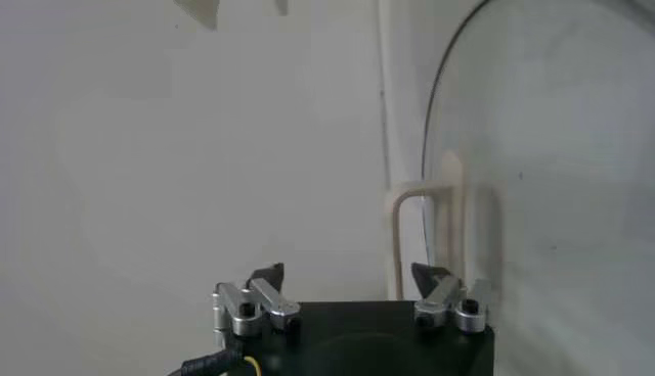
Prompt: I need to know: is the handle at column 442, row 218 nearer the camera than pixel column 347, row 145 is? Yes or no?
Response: yes

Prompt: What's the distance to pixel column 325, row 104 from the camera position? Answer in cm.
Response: 54.0 centimetres

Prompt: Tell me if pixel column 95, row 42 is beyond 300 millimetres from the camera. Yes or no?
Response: yes

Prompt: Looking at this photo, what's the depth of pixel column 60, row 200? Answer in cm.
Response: 56.0 centimetres

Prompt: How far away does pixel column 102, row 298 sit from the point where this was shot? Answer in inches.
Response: 23.2 inches

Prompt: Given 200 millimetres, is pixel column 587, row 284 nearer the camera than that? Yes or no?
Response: yes

